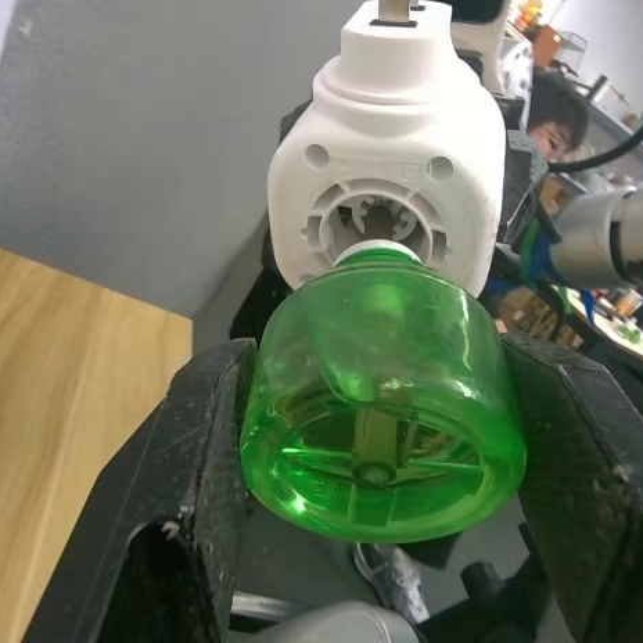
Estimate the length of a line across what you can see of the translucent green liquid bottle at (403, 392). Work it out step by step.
True size ≈ 4.1 cm
Endpoints: (244, 427), (506, 371)
Size in the image = sqrt((506 - 244)^2 + (427 - 371)^2) = 268 px
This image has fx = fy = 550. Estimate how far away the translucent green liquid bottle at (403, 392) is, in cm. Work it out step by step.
Distance = focal length * true size / size in the image = 550 * 4.1 / 268 = 8.4 cm
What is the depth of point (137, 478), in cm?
6.1
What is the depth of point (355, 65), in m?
0.106
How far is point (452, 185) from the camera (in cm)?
10.8
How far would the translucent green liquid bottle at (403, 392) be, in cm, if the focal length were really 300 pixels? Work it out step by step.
Distance = focal length * true size / size in the image = 300 * 4.1 / 268 = 4.6 cm
